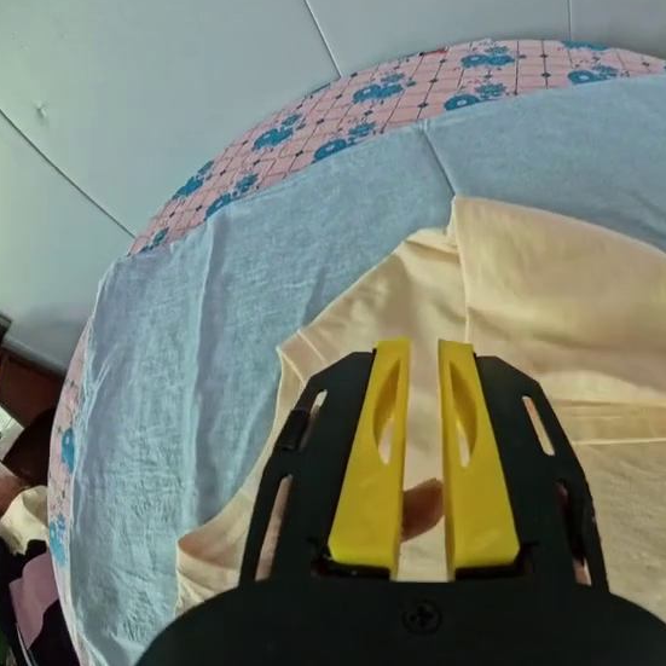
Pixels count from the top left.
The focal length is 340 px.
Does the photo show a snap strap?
No.
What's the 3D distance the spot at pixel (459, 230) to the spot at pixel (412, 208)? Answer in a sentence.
Going straight from the spot at pixel (459, 230) to the spot at pixel (412, 208) covers 83 mm.
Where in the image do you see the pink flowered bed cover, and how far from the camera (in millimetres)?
(322, 123), 527 mm
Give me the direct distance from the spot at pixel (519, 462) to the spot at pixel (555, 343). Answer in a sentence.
The distance from the spot at pixel (519, 462) to the spot at pixel (555, 343) is 184 mm.
